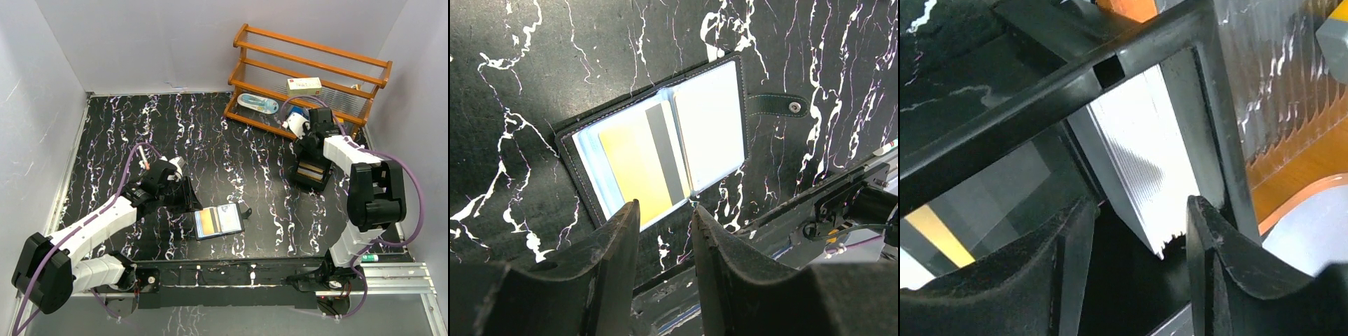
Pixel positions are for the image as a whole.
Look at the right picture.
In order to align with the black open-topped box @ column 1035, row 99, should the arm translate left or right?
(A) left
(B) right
A
